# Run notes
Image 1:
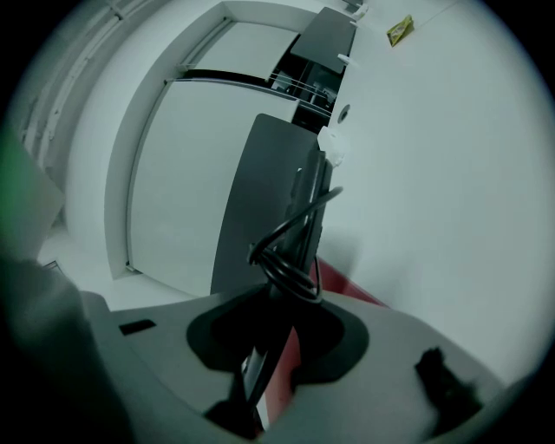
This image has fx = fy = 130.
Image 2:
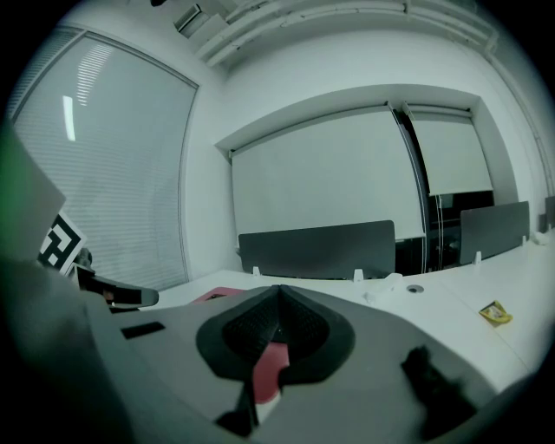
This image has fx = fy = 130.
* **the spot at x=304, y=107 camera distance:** 66 cm.
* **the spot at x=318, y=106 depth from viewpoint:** 65 cm.
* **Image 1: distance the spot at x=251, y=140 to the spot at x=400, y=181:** 42 cm.
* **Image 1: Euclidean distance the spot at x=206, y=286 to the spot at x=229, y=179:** 63 cm.
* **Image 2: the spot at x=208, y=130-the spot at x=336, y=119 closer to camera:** The spot at x=336, y=119.
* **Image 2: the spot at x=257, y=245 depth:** 71 cm.
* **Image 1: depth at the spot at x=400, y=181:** 12 cm.
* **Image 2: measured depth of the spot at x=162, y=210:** 60 cm.
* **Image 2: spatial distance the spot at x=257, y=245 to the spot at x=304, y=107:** 90 cm.
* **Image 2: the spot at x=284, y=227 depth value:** 85 cm.
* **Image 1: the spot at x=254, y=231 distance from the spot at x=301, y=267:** 38 cm.
